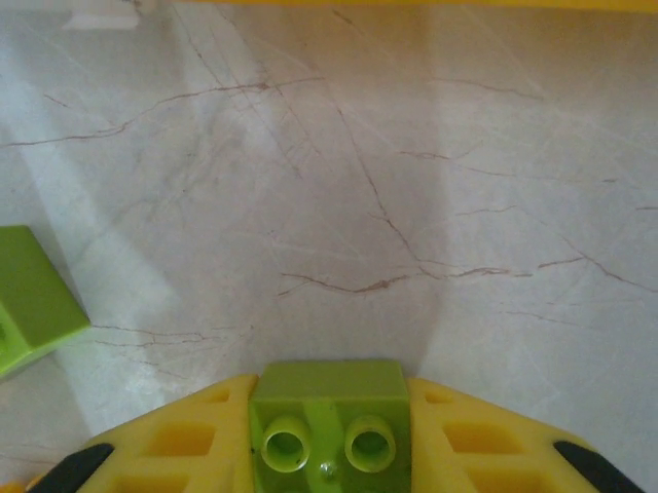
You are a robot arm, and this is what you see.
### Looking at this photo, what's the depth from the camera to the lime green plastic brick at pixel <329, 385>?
In this image, the depth of the lime green plastic brick at pixel <329, 385> is roughly 84 mm.

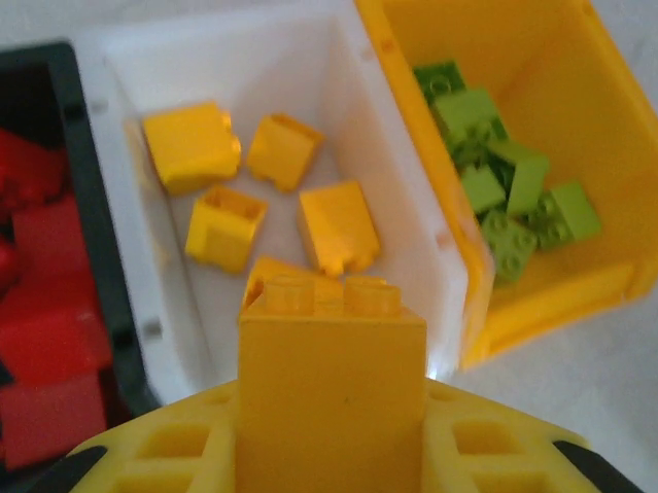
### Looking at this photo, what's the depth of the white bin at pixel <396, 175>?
In this image, the depth of the white bin at pixel <396, 175> is roughly 168 mm.

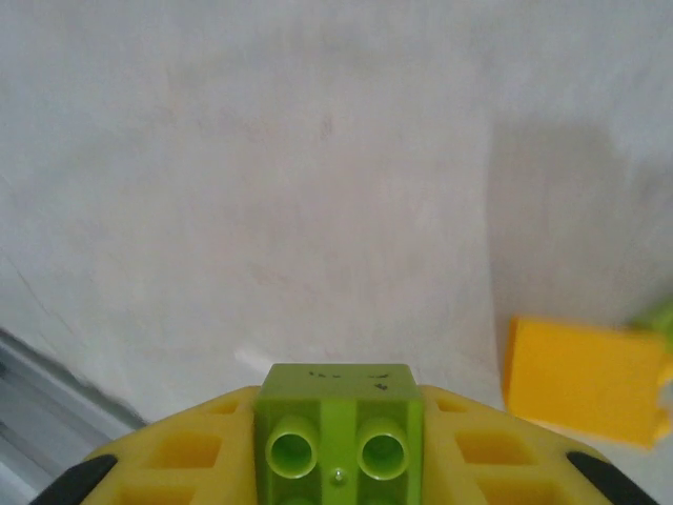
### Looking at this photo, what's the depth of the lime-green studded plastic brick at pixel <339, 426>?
In this image, the depth of the lime-green studded plastic brick at pixel <339, 426> is roughly 74 mm.

